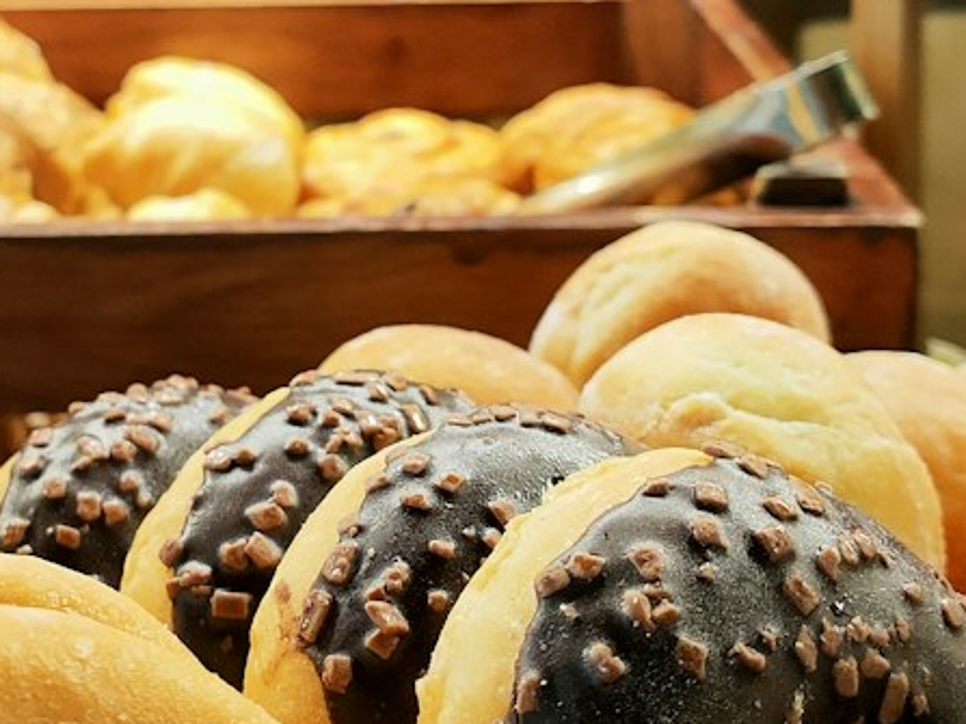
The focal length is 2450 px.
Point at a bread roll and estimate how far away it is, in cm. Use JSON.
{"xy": [770, 413], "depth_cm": 38.4}
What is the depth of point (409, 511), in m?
0.327
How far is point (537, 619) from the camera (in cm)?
29.6
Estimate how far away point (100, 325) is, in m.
0.545
